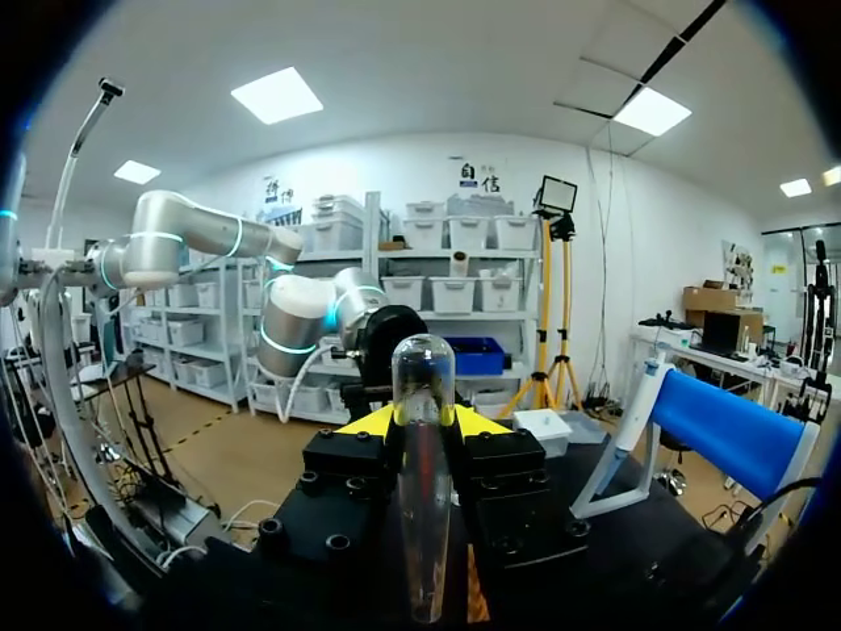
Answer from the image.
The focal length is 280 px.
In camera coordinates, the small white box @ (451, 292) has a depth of 175cm.
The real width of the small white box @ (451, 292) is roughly 26cm.
